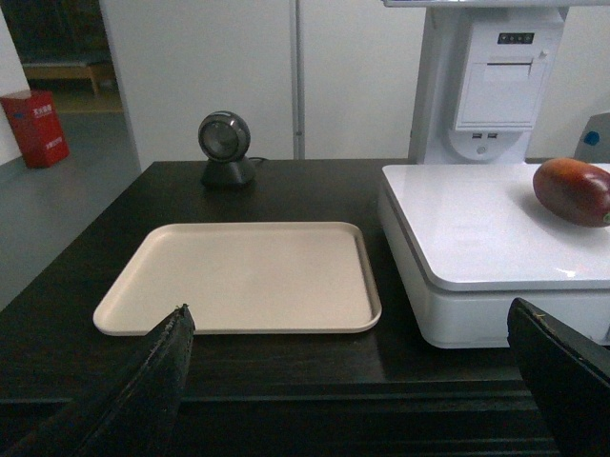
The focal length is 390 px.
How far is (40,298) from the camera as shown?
43.6 cm

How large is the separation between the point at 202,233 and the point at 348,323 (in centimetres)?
27.8

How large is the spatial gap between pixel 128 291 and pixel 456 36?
548 mm

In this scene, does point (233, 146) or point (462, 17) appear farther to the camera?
point (233, 146)

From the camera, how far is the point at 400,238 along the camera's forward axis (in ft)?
1.43

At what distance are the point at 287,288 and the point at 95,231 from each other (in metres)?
0.33

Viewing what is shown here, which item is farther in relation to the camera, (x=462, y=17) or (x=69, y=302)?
(x=462, y=17)

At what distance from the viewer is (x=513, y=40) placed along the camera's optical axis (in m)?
0.52

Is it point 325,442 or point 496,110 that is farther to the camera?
point 496,110

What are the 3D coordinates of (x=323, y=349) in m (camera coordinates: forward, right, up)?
(0.370, 0.008, -0.109)

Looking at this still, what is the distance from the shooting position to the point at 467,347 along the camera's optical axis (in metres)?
0.35

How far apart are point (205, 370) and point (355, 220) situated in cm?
33.0

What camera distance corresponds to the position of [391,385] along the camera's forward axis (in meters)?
0.34

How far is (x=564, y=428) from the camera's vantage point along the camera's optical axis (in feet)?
0.27

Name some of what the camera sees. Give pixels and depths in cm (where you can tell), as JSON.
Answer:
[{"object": "scale", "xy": [477, 238]}, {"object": "mango", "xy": [572, 189], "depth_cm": 37.9}]

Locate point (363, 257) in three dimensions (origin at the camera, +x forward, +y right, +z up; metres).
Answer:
(0.497, 0.062, -0.026)

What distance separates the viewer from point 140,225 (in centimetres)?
59.4

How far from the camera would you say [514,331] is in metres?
0.10
